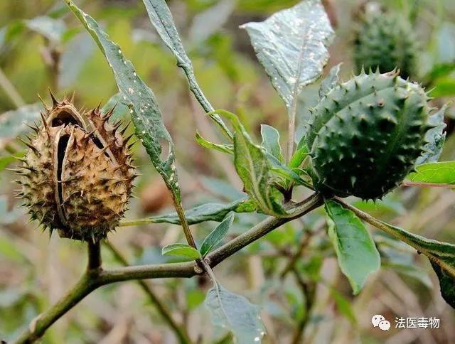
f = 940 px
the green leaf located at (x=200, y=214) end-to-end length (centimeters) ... 4
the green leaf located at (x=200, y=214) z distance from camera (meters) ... 0.27
